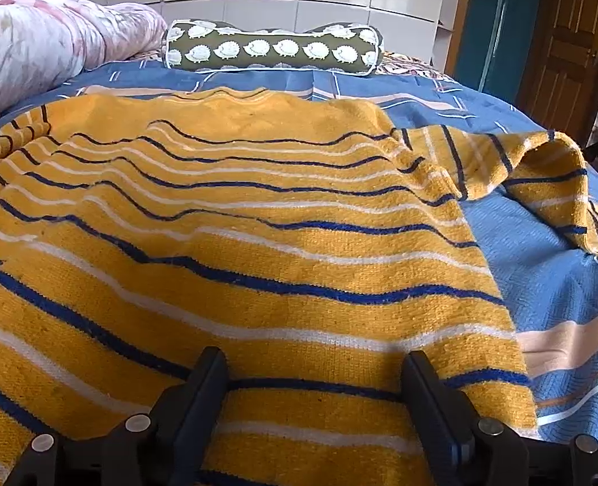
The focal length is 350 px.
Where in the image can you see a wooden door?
(576, 34)

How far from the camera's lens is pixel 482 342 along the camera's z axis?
4.53 inches

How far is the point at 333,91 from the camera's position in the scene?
1.528 feet

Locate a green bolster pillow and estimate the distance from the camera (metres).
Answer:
(276, 48), 0.556 metres

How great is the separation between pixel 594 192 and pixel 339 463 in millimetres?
404

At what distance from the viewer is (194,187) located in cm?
20.0

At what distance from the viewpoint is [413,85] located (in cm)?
56.5

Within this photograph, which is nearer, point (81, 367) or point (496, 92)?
point (81, 367)

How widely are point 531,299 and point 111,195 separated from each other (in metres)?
0.221

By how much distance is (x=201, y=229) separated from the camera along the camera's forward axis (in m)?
0.155

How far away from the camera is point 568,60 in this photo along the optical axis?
71.01 inches

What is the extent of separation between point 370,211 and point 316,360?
0.098 m

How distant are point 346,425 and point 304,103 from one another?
31.8 cm

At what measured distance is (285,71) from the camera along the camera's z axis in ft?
1.869

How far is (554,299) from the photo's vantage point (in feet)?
0.481

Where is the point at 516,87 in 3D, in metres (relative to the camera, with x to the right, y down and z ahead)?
(2.067, -1.549, 2.635)

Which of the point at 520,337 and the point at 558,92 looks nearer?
the point at 520,337

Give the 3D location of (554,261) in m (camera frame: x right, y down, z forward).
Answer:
(0.156, 0.009, 0.171)

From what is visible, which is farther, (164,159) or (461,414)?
(164,159)
